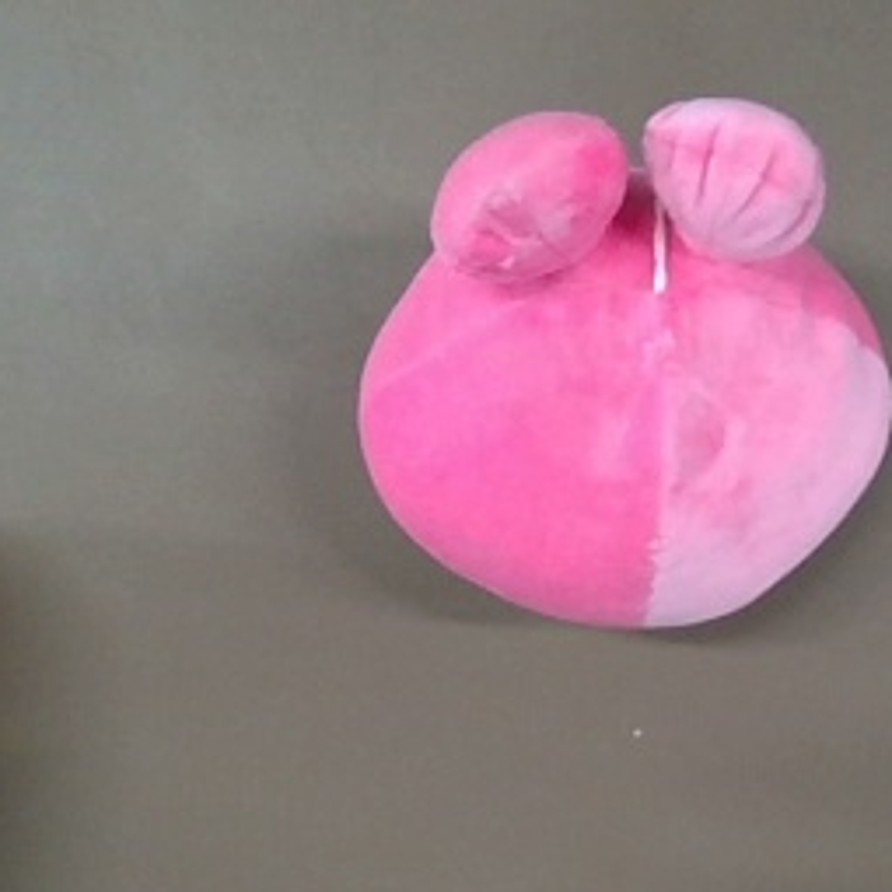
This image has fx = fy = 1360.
> If you kept only the pixel columns with index below width / 2, would the toy still be visible?
no
> Compared with the left side of the image, does the right side show more or less of the toy?
more
